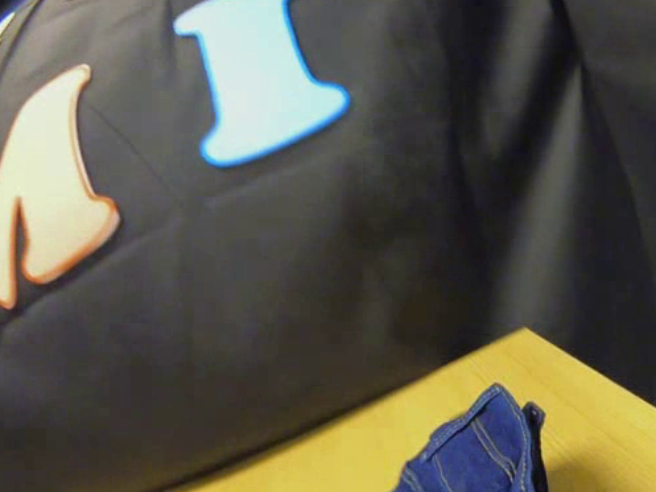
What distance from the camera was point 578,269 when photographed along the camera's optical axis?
1.775 feet

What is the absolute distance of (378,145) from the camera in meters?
0.500

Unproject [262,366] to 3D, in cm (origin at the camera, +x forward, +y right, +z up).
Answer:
(47.1, -8.4, -14.8)

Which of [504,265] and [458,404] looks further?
[504,265]

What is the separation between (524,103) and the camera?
53.8cm

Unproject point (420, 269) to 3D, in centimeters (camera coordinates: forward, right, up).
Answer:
(52.0, 11.6, -3.4)

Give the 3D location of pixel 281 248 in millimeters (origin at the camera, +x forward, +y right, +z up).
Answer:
(480, -53, -2)

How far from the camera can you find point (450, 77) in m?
0.518

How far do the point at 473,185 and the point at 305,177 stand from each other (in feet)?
0.730

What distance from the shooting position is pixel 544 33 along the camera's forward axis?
50.5 cm

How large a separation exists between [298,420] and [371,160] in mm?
368

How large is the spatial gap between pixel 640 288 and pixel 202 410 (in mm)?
682

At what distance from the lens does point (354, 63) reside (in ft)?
1.637

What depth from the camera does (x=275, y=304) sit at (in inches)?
18.65

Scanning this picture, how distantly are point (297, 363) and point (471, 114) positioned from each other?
1.400ft

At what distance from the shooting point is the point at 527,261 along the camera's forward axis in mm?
556

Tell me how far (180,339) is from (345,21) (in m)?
0.474

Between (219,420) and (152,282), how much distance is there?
0.197 metres

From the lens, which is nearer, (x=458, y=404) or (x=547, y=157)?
(x=458, y=404)

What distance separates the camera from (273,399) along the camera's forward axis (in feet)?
1.576
